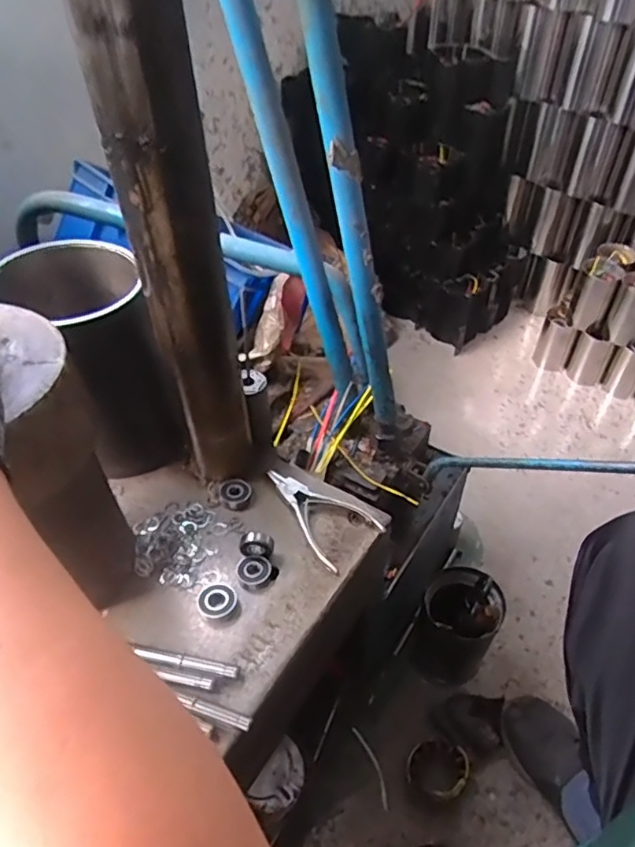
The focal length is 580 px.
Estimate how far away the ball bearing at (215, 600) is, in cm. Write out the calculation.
Edge pixels: (196, 602), (239, 602)
Actual size across the line of sight ≈ 3.7 cm
Size in pixels = 239 − 196 = 43 px
Depth = focal length × actual size / size in pixels = 580 × 3.7 / 43 = 49.9 cm
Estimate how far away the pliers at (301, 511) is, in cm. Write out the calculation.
Edge pixels: (267, 472), (385, 530)
Actual size across the line of sight ≈ 13.0 cm
Size in pixels = √((385 − 267)² + (530 − 472)²) = 131 px
Depth = focal length × actual size / size in pixels = 580 × 13.0 / 131 = 57.6 cm
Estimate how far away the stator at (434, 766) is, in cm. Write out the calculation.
Edge pixels: (405, 770), (471, 770)
Actual size across the line of sight ≈ 9.4 cm
Size in pixels = 471 − 405 = 66 px
Depth = focal length × actual size / size in pixels = 580 × 9.4 / 66 = 82.6 cm
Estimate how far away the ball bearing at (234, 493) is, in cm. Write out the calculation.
Edge pixels: (218, 494), (254, 494)
Actual size across the line of sight ≈ 3.6 cm
Size in pixels = 254 − 218 = 36 px
Depth = focal length × actual size / size in pixels = 580 × 3.6 / 36 = 58.0 cm
